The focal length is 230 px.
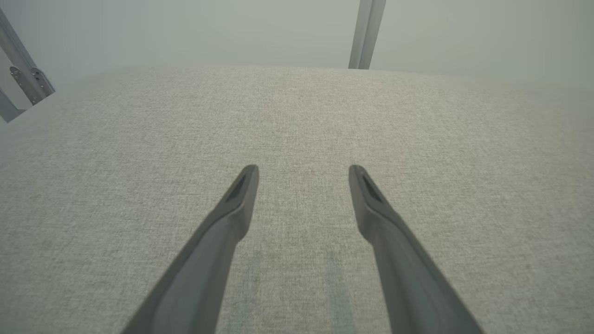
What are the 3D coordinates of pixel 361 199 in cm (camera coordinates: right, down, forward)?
(2.4, 1.5, 8.4)

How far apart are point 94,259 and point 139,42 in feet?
2.267

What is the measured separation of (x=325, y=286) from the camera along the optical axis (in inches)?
5.27

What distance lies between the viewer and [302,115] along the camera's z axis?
0.833 feet

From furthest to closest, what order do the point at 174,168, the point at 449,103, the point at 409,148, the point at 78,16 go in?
the point at 78,16, the point at 449,103, the point at 409,148, the point at 174,168

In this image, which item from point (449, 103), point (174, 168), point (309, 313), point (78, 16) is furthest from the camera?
point (78, 16)

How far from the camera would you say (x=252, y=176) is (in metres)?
0.096

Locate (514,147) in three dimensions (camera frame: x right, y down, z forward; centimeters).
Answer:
(22.5, -1.1, 22.7)

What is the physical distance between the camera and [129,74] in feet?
1.122

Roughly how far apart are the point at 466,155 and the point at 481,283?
12.2cm

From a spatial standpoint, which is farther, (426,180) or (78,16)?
(78,16)

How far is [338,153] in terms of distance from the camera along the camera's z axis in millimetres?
210

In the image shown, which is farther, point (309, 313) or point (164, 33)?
point (164, 33)

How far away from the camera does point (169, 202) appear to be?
16.7cm

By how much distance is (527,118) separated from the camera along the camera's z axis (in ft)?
0.904

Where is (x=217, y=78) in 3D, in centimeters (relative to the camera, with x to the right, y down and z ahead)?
(-11.5, -11.5, 32.2)

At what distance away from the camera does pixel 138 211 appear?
6.31 inches

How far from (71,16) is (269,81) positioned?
0.664 meters

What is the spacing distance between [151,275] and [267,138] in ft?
0.461

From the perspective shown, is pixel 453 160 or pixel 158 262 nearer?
pixel 158 262

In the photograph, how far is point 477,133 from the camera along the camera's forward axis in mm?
241

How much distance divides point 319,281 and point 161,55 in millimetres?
751

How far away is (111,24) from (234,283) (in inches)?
30.49
